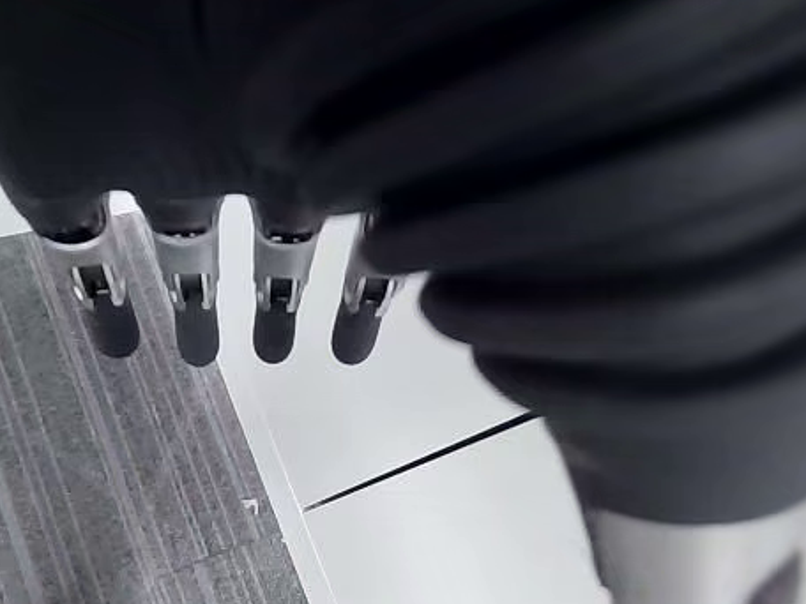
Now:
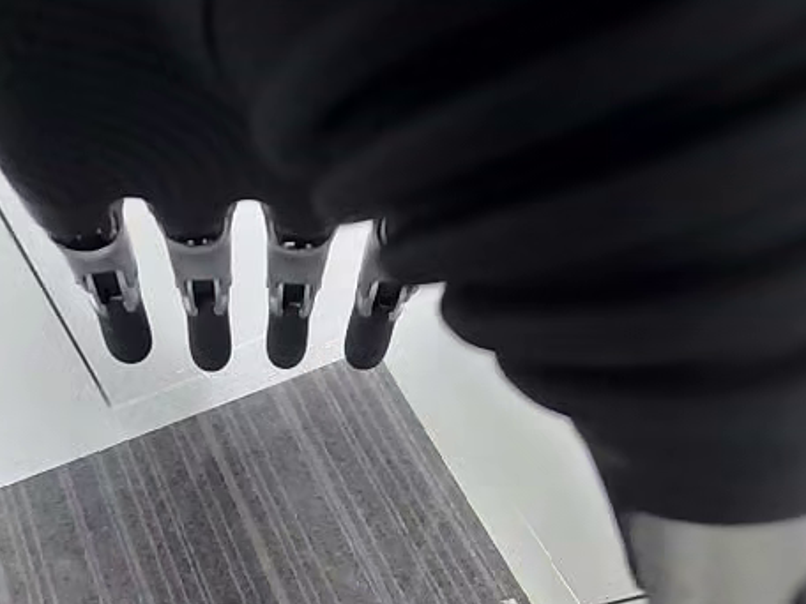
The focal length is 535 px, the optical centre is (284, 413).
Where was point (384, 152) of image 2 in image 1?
on the gripper
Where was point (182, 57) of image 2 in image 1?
on the gripper
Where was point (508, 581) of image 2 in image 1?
[253, 482]
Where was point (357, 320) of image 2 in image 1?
moved
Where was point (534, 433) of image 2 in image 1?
hidden
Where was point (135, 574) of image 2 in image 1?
out of view
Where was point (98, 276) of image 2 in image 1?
on the gripper
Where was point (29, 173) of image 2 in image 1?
on the gripper
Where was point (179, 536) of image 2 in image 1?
out of view
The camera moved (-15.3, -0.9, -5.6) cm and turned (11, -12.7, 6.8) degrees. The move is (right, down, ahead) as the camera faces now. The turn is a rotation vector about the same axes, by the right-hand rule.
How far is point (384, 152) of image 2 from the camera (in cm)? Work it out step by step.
In image 1: it moves with the camera, so can't triangulate
Estimated depth ≈ 6.5 cm
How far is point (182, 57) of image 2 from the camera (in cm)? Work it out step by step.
In image 1: it moves with the camera, so can't triangulate
Estimated depth ≈ 6.3 cm
